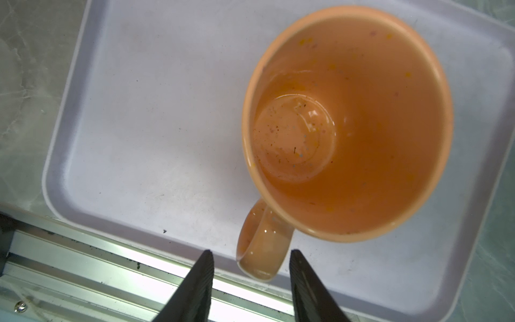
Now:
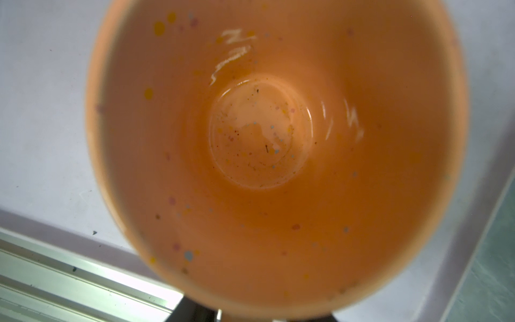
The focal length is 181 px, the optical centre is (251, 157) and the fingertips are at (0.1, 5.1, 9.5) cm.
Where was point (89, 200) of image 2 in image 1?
[161, 203]
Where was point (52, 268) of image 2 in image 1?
[120, 265]
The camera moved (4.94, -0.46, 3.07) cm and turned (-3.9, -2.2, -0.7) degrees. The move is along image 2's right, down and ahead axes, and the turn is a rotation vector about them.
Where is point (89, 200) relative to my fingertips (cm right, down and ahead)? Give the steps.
Same point in image 1: (161, 203)
Lens distortion: small
Corrected for the turn = (161, 203) rotated by (3.9, 2.2, 0.7) degrees = (170, 188)
Parallax in x = 170 - 89 = 81 px
Pixels from centre = 170 - 251 = -81 px
Depth = (focal length * move right - pixels from centre * move ahead) / parallax = (181 * 4.94 - (-81) * 3.07) / 81 = (894.14 - (-248.67)) / 81 = 1142.81 / 81 = 14.1 cm
Right of the camera ~ -12.7 cm
Down from the camera ~ 3.2 cm
From the fingertips = (right, down, depth) - fingertips = (-12.7, 3.2, 14.1) - (0.1, 5.1, 9.5) = (-12.8, -1.9, 4.6) cm
Would the fingertips close on that exact spot? no
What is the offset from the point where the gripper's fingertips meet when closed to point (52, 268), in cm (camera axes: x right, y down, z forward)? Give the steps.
Same point in image 1: (120, 265)
Lens distortion: small
Corrected for the turn = (120, 265) rotated by (3.9, 2.2, 0.7) degrees = (134, 245)
Parallax in x = 134 - 52 = 82 px
Pixels from centre = 134 - 251 = -117 px
Depth = (focal length * move right - pixels from centre * move ahead) / parallax = (181 * 4.94 - (-117) * 3.07) / 82 = (894.14 - (-359.19)) / 82 = 1253.33 / 82 = 15.3 cm
Right of the camera ~ -16.9 cm
Down from the camera ~ 8.8 cm
From the fingertips = (right, down, depth) - fingertips = (-16.9, 8.8, 15.3) - (0.1, 5.1, 9.5) = (-17.0, 3.7, 5.8) cm
Would the fingertips close on that exact spot? no
